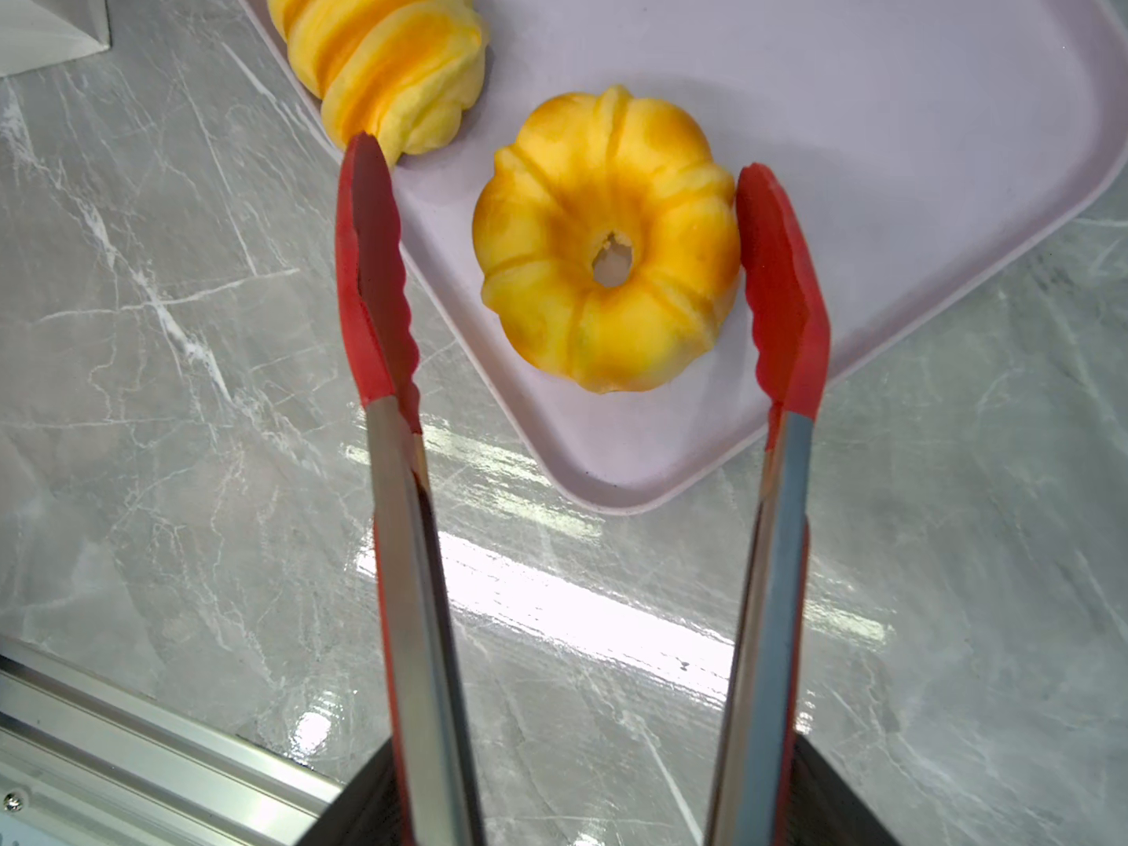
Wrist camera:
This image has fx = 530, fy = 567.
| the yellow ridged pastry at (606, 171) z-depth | 155 mm |
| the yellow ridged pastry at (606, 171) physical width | 78 mm |
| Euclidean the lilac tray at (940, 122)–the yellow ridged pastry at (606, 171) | 118 mm |
